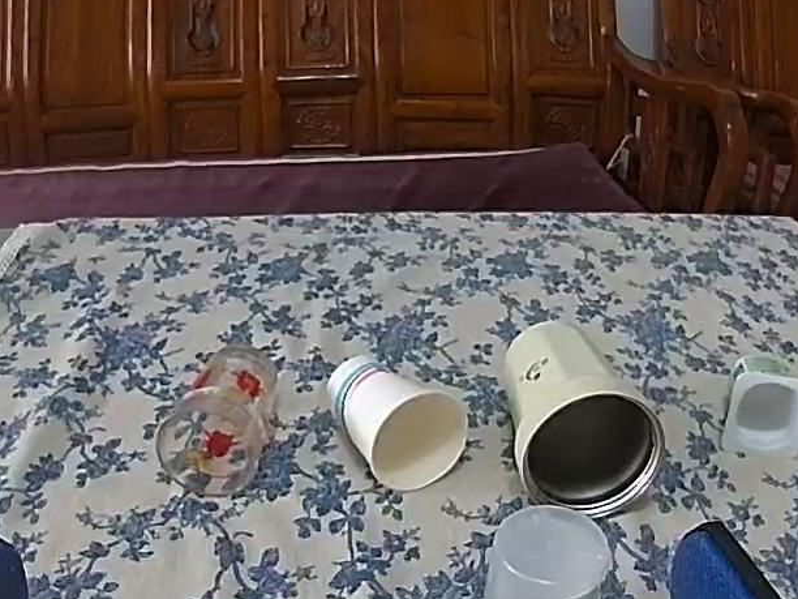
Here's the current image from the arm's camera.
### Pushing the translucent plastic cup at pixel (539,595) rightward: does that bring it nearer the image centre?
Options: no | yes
no

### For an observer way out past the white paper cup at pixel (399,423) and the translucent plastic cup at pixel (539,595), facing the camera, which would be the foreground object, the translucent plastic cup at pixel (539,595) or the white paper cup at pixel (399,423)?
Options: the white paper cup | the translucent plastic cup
the white paper cup

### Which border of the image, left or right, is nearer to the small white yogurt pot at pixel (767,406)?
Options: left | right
right

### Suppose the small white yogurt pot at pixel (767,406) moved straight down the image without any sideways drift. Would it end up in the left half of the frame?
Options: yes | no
no

